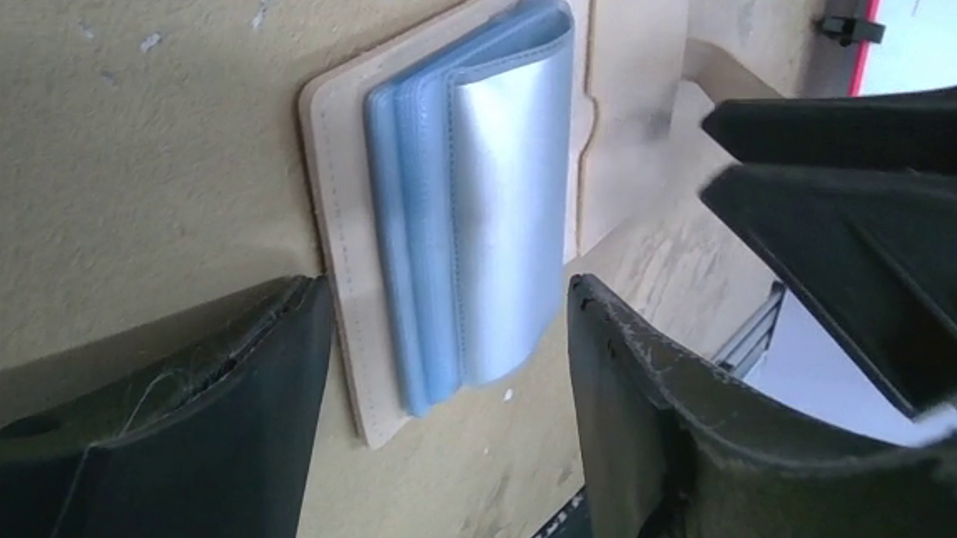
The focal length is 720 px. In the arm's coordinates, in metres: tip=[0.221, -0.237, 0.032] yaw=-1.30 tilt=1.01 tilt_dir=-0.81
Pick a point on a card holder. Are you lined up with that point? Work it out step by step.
Card holder: pixel (471, 112)
Where the gripper would land, going straight down: (379, 263)
Offset right in the image ≈ 0.021 m
Offset up in the image ≈ 0.031 m
Image right, in the arm's axes = (cos(yaw), sin(yaw)) = (cos(-1.30), sin(-1.30)) = (0.267, -0.964)
Image up, in the arm's axes = (-sin(yaw), cos(yaw)) = (0.964, 0.267)
Move = offset right × image right + offset up × image up = 0.021 × (0.267, -0.964) + 0.031 × (0.964, 0.267) = (0.035, -0.012) m
Target = tip + move = (0.221, -0.237) + (0.035, -0.012) = (0.256, -0.249) m
Length of the move = √(0.035² + (-0.012)²) = 0.037 m
Lined up (within 0.02 m)? 0.037 ≥ 0.02, so no
